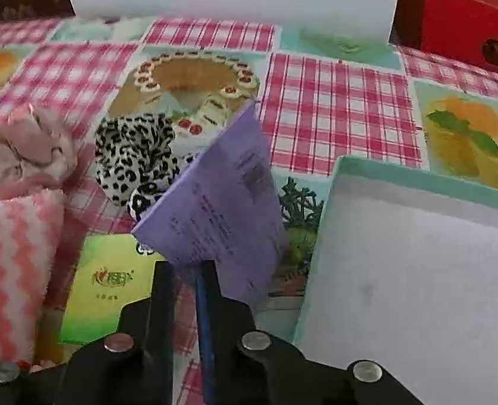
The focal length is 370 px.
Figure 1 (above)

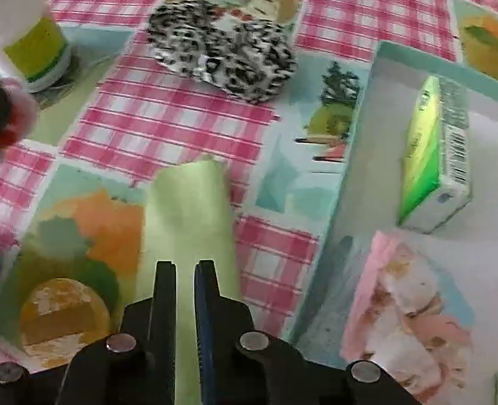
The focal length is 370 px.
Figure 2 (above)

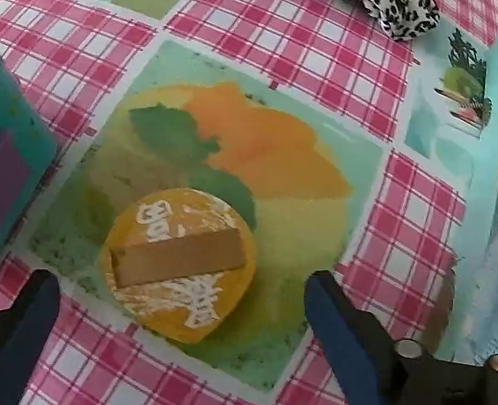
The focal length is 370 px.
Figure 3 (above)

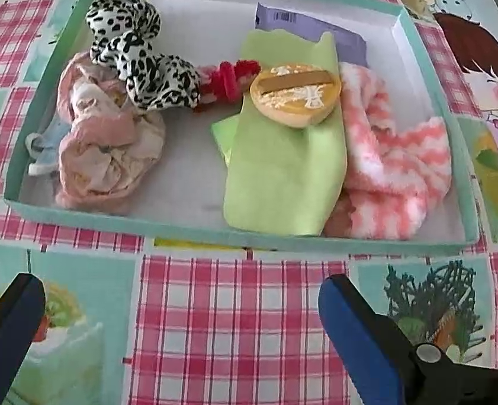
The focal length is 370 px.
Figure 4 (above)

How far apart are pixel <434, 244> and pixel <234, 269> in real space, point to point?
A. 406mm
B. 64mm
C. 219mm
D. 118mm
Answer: D. 118mm
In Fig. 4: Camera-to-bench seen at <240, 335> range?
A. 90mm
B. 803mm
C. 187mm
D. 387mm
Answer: C. 187mm
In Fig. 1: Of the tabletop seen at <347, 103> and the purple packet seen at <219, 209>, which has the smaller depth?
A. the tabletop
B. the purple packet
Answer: B. the purple packet
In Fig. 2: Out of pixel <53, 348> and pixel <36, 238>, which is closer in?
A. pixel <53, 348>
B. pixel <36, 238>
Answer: A. pixel <53, 348>
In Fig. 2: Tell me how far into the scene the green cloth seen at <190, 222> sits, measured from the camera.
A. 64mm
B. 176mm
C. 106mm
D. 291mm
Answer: B. 176mm
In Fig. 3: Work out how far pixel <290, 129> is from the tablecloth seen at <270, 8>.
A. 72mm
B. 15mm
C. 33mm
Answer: A. 72mm
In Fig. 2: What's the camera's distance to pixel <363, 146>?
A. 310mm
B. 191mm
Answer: B. 191mm
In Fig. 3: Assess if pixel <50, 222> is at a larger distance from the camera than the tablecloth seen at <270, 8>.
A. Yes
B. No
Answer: B. No
